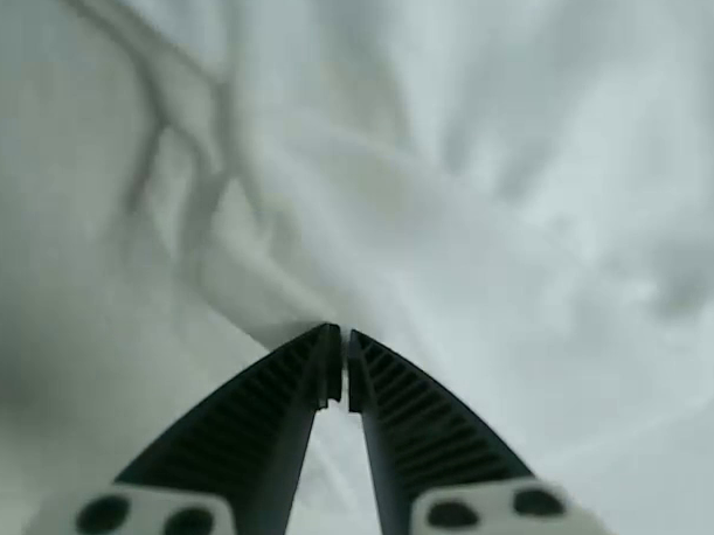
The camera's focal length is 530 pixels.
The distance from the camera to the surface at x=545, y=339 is 0.151 metres.
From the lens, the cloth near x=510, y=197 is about 0.139 metres away.
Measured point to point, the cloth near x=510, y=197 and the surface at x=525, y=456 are 0.082 metres apart.
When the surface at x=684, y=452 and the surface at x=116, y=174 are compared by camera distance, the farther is the surface at x=684, y=452.
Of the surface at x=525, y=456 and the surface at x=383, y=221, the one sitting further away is the surface at x=525, y=456.
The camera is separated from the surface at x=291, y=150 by 0.134 metres.
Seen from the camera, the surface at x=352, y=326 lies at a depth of 0.149 metres.
